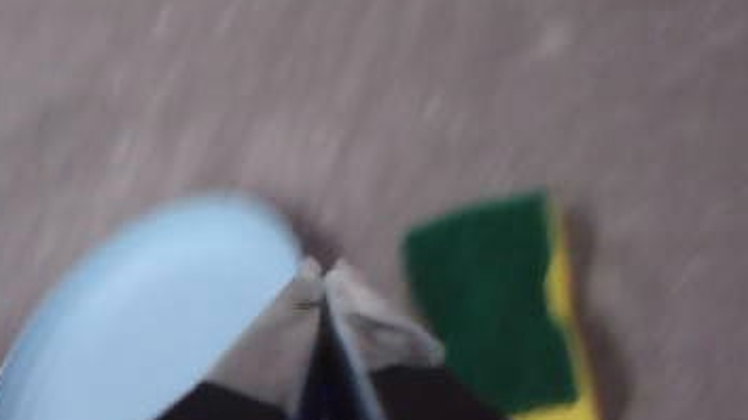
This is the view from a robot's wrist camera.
The gripper must shift which way to line up with the plate at (130, 336), left or right?
left
Is the sponge at (501, 306) left or right of the gripper, and by how much, in inches?
right 2.7
In image space from the wrist cam, does the gripper go up or down toward the sponge at (501, 306)?
down
